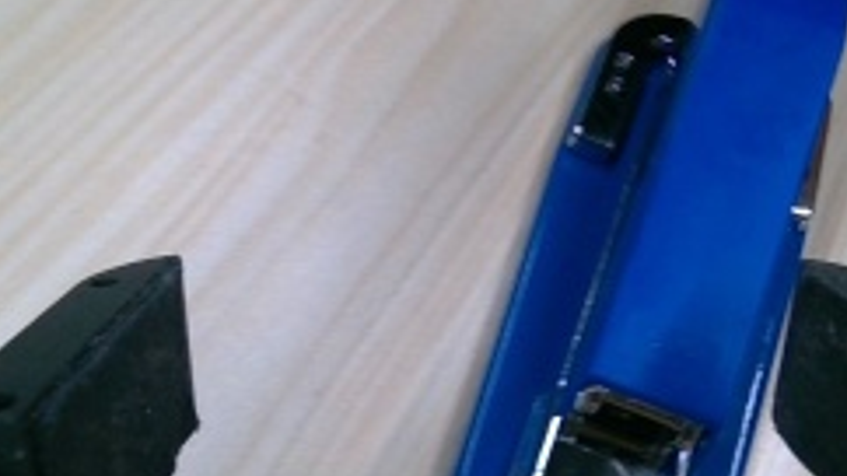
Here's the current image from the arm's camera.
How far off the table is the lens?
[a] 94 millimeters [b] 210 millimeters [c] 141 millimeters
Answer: c
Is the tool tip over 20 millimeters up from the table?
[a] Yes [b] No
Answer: a
